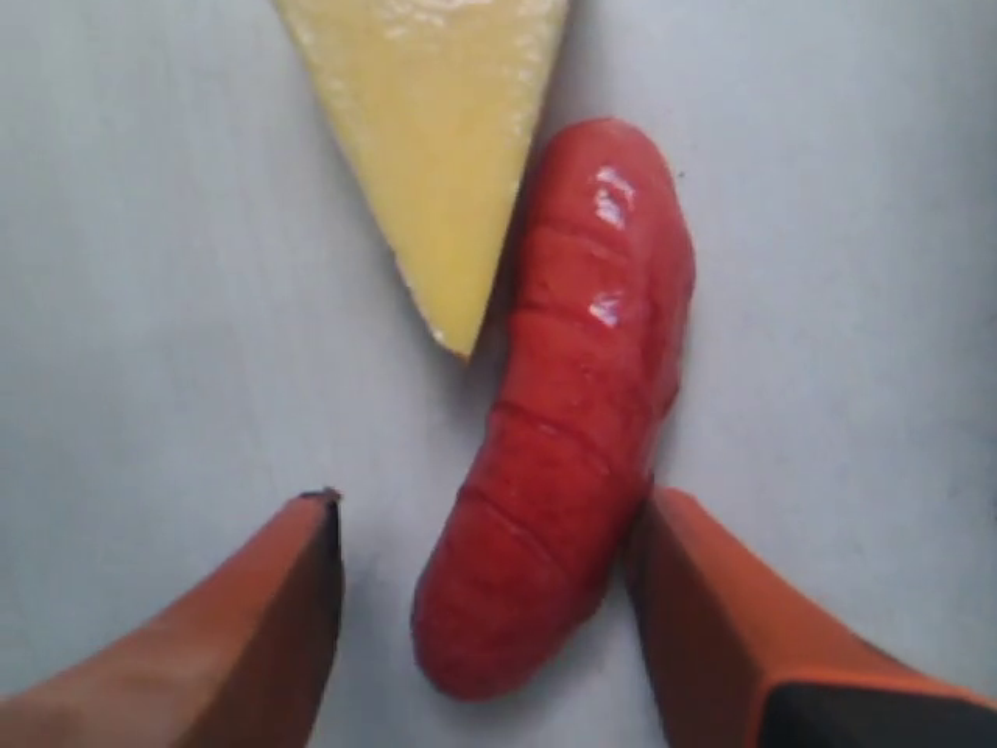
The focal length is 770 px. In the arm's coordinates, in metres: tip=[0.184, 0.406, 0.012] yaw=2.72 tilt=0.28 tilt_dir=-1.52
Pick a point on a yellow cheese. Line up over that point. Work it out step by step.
Yellow cheese: at (435, 127)
Where the gripper would land: (492, 546)
Gap right in the picture ≈ -0.008 m
Gap up in the picture ≈ 0.061 m
Picture right, in the arm's axes = (cos(yaw), sin(yaw)) = (cos(2.72), sin(2.72)) = (-0.912, 0.409)
Picture up, in the arm's axes = (-sin(yaw), cos(yaw)) = (-0.409, -0.912)
Move = gap right × picture right + gap up × picture up = -0.008 × (-0.912, 0.409) + 0.061 × (-0.409, -0.912) = (-0.018, -0.059) m
New position = tip + move = (0.184, 0.406) + (-0.018, -0.059) = (0.166, 0.347) m
Distance to move = √((-0.018)² + (-0.059)²) = 0.062 m
Lined up to begin with (within 0.02 m)? 0.062 ≥ 0.02, so no
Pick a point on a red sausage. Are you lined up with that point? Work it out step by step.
Red sausage: at (570, 419)
Where the gripper would land: (492, 546)
Gap right in the picture ≈ 0.012 m
Gap up in the picture ≈ 0.022 m
Picture right, in the arm's axes = (cos(yaw), sin(yaw)) = (cos(2.72), sin(2.72)) = (-0.912, 0.409)
Picture up, in the arm's axes = (-sin(yaw), cos(yaw)) = (-0.409, -0.912)
Move = gap right × picture right + gap up × picture up = 0.012 × (-0.912, 0.409) + 0.022 × (-0.409, -0.912) = (-0.020, -0.015) m
New position = tip + move = (0.184, 0.406) + (-0.020, -0.015) = (0.164, 0.391) m
Distance to move = √((-0.020)² + (-0.015)²) = 0.025 m
Lined up (within 0.02 m)? 0.025 ≥ 0.02, so no
